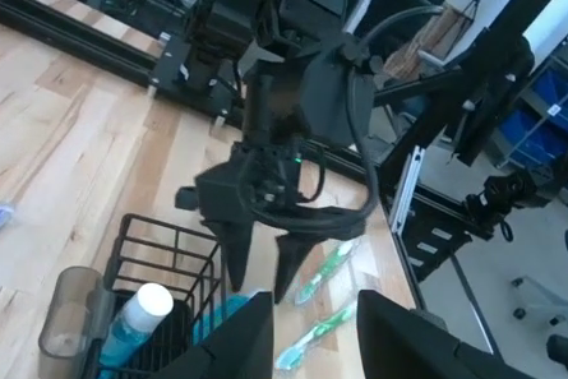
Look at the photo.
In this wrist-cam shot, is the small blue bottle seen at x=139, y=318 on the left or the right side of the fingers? left
